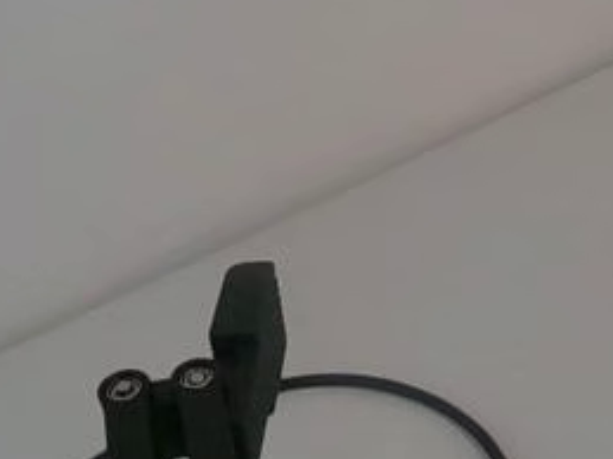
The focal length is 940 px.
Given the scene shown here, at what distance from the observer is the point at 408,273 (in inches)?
16.09

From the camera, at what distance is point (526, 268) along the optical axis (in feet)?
1.28

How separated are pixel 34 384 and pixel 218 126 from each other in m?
0.14

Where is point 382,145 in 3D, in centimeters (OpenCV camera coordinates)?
(4.0, -4.4, 48.5)

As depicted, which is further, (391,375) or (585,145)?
(585,145)

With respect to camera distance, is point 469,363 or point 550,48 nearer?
point 469,363

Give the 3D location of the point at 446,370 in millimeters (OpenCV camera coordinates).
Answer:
(53, 53, 351)

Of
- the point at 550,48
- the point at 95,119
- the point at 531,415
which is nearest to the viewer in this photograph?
the point at 531,415

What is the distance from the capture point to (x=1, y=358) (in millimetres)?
445

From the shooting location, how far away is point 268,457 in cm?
34.1

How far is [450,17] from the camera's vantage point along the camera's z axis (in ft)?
1.54

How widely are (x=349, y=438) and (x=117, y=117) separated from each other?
0.18 m

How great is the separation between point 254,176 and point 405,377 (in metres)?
0.15

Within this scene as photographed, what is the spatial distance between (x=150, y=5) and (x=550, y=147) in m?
0.21

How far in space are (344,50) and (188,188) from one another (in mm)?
99

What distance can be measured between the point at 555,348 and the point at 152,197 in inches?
7.90

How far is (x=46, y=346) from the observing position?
446 millimetres

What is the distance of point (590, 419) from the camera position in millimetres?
312

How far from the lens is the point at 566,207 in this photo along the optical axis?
42.1 centimetres

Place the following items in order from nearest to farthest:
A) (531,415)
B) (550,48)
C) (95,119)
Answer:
(531,415)
(95,119)
(550,48)

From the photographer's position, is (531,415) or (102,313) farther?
(102,313)

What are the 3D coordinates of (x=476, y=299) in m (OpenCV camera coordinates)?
(0.071, 0.029, 0.381)

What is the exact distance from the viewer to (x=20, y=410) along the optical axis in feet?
1.36
